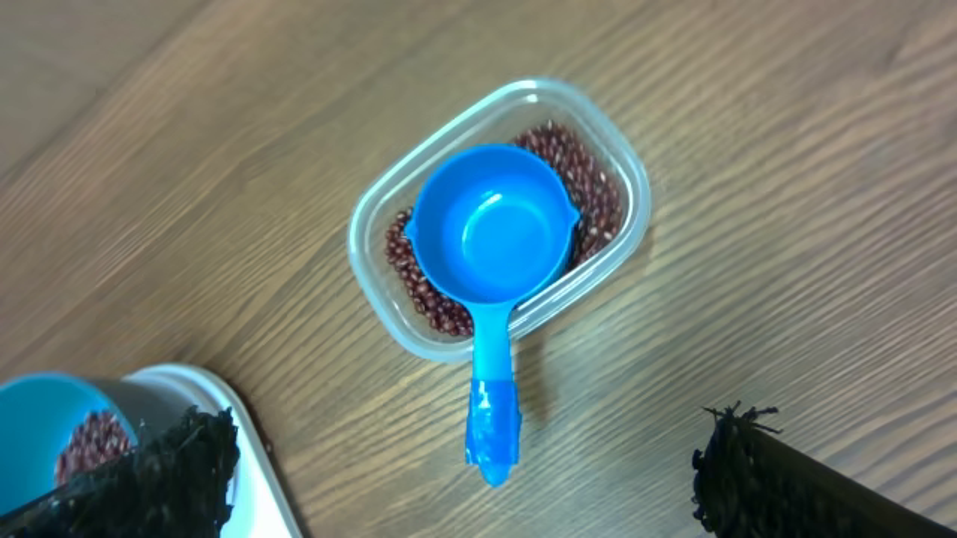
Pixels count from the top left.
forward gap from fingertips along the approach axis to the blue scoop near x=494, y=238 = 21.3 cm.
the blue scoop near x=494, y=238 offset left or right of the gripper = Right 1.1 cm.
